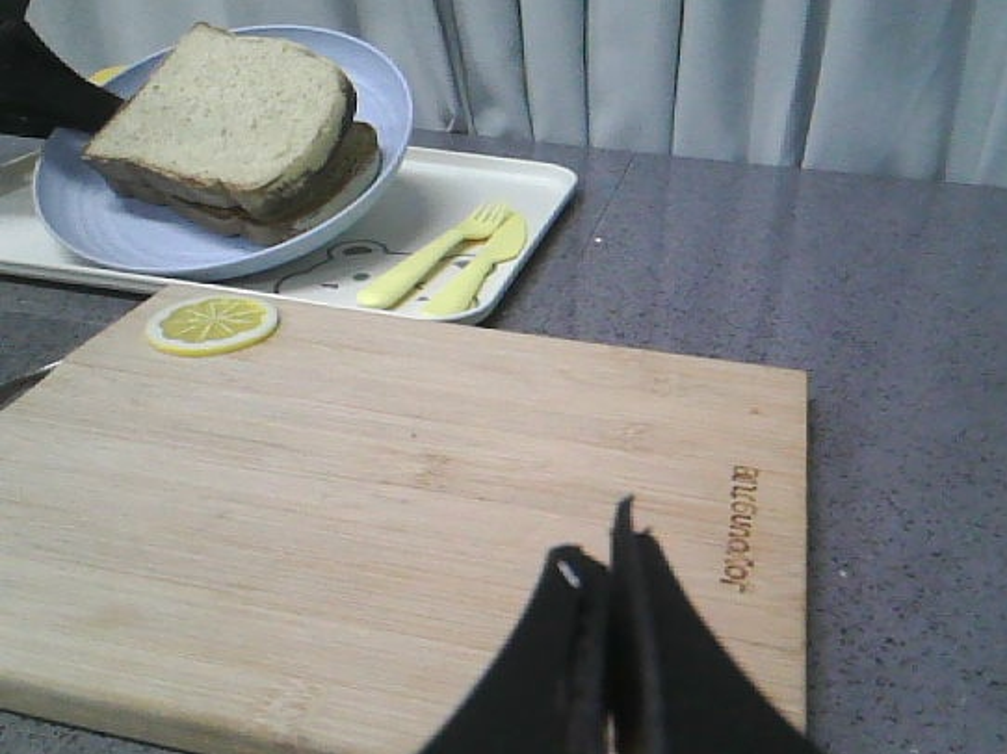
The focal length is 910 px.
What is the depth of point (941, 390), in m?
0.46
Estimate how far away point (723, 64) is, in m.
0.72
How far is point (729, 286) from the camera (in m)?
0.55
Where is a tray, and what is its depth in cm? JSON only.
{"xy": [439, 186], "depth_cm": 66.8}
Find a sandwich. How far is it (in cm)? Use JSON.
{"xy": [242, 136], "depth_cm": 52.4}
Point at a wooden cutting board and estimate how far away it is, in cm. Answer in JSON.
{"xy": [274, 548], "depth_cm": 31.3}
